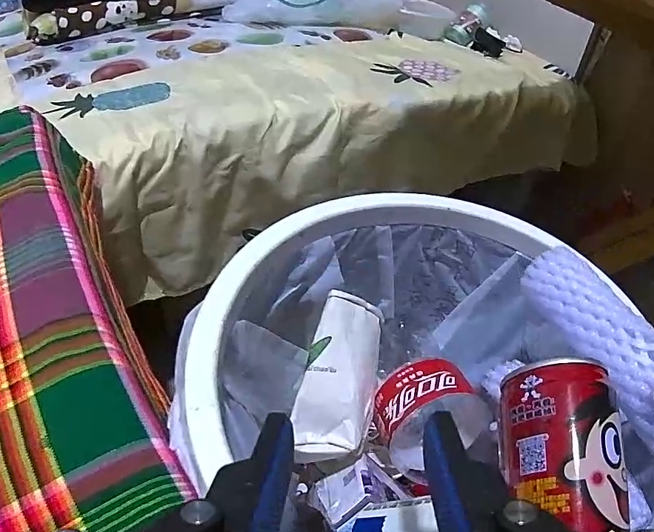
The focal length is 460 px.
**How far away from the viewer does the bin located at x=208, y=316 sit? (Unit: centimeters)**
17.7 centimeters

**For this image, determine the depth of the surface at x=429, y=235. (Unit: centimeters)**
27.2 centimeters

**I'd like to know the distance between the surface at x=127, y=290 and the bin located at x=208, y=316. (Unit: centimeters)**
36.7 centimeters

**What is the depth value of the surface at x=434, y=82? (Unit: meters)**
0.691 meters

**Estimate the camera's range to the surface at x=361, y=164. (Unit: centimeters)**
60.5 centimeters

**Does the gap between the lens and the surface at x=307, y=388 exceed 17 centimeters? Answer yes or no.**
yes

